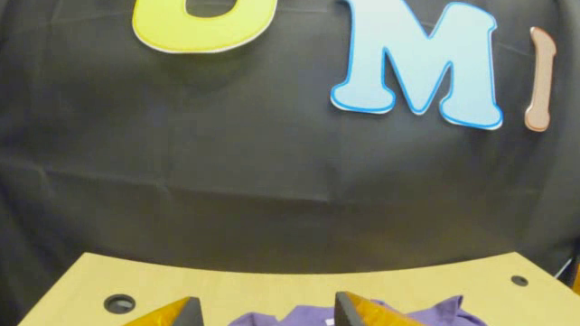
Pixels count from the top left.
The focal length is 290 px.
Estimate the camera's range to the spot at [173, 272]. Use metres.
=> Around 0.503 metres.
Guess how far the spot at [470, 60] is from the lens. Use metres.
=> Around 0.509 metres.
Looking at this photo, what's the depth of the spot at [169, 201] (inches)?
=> Around 21.4 inches.
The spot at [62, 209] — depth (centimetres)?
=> Around 53.8 centimetres.
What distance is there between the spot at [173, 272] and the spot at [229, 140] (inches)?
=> Around 12.5 inches.
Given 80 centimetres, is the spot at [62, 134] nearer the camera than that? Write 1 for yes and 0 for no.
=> 1
